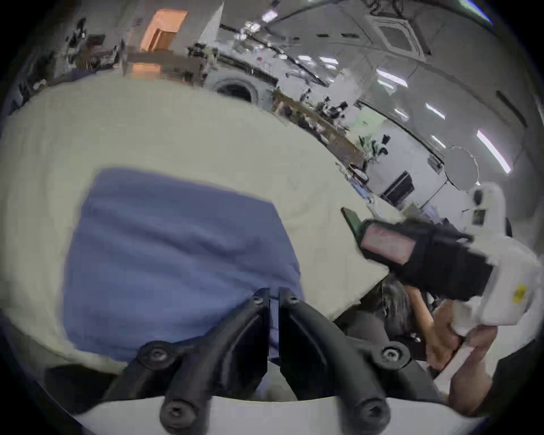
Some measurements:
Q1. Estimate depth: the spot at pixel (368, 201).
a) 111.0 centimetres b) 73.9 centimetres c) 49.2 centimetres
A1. b)

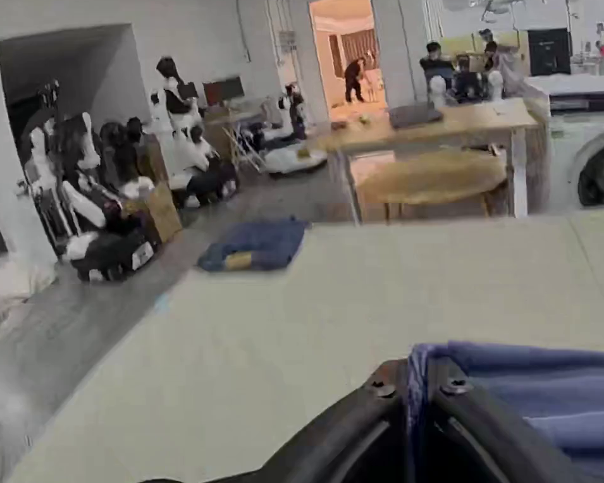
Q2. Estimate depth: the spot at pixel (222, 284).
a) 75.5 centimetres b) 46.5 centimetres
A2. a)

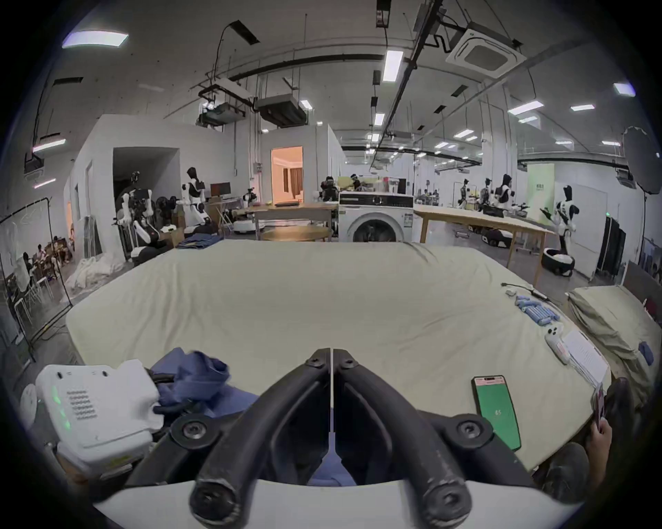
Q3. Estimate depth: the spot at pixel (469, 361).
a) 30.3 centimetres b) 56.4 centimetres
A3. a)

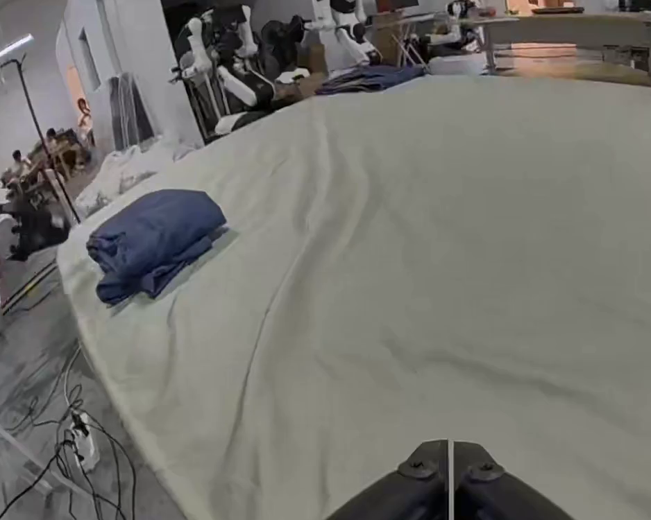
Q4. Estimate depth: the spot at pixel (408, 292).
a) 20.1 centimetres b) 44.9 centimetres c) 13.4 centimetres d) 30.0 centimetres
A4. d)

